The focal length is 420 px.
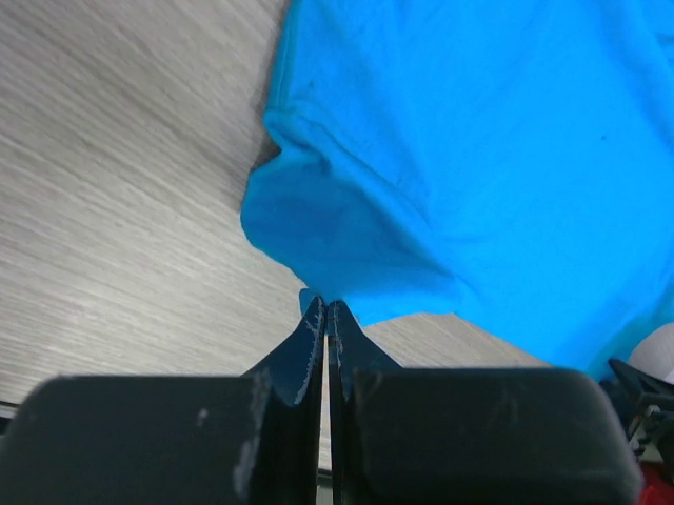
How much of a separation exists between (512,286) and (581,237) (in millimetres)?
81

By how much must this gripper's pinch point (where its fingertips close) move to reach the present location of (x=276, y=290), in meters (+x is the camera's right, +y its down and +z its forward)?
(-0.033, 0.003, 0.097)

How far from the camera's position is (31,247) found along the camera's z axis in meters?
0.177

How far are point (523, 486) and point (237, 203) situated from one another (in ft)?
0.642

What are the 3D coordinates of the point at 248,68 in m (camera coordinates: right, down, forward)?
(-0.040, -0.082, 0.181)

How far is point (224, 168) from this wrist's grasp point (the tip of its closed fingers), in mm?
92

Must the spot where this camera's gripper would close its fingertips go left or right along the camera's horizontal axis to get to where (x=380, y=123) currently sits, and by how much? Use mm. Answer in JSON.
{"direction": "right", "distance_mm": 26}

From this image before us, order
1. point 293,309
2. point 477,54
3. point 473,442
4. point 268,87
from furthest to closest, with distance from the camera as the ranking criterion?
point 293,309 > point 477,54 > point 268,87 > point 473,442

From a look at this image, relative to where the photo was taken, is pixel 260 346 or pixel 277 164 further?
pixel 260 346

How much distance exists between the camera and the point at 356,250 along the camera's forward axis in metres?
0.247

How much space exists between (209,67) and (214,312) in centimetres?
12.8

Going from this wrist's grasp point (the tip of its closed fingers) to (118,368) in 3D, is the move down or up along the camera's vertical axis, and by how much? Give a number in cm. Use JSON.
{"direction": "down", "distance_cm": 4.4}

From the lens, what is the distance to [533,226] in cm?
32.5

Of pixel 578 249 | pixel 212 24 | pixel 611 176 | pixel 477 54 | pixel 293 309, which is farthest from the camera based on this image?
pixel 578 249

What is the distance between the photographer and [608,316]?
0.462 meters

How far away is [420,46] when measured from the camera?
0.209 m

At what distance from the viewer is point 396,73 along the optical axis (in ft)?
0.689

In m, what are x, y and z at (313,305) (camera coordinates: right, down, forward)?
(-0.008, 0.016, 0.133)

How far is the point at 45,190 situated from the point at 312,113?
0.121m

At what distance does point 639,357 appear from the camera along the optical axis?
57.6cm

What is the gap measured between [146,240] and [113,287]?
0.098ft

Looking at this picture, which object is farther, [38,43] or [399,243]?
[399,243]

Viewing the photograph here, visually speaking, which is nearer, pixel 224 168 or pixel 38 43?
pixel 38 43

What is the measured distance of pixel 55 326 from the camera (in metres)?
0.197

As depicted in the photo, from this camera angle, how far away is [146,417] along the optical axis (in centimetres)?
3.2

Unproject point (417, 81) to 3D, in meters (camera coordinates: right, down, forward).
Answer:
(0.042, -0.092, 0.219)

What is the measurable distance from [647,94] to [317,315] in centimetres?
32.4
